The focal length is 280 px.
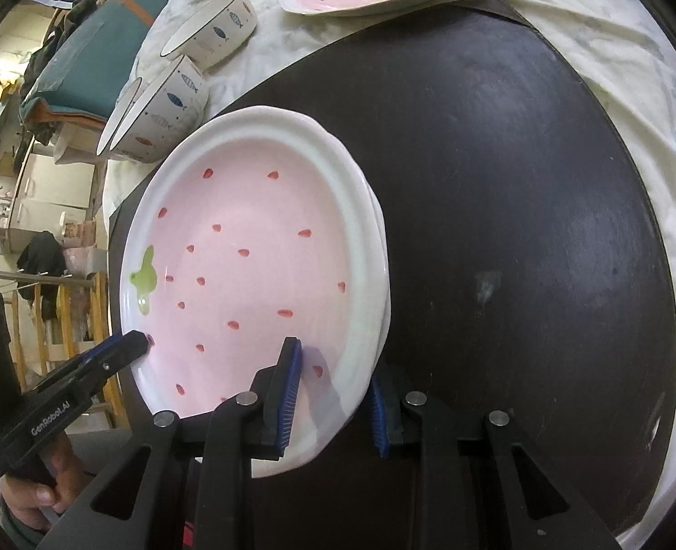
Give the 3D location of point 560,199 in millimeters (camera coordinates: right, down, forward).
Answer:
(102, -34, 93)

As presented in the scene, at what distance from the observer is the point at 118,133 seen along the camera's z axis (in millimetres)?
189

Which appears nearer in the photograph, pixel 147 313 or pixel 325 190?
pixel 325 190

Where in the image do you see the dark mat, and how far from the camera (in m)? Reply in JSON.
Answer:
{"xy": [499, 200], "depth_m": 0.107}

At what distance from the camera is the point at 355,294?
0.10 metres

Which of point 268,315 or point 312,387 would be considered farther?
point 268,315

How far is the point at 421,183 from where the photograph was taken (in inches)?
4.83

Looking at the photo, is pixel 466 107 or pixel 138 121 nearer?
pixel 466 107

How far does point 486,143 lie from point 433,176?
0.03m

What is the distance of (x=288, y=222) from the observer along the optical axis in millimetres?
135

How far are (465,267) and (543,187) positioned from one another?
0.182 feet

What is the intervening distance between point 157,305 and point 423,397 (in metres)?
0.18

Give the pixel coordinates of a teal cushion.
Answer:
[88,65]

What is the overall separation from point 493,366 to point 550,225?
0.222 ft

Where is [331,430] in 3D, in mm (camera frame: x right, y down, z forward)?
(-2, 59, 94)

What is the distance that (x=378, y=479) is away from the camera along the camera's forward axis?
11.9 cm

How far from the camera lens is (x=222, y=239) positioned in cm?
15.7

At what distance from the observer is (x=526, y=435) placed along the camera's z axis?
0.186 ft

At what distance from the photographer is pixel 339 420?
0.09 m
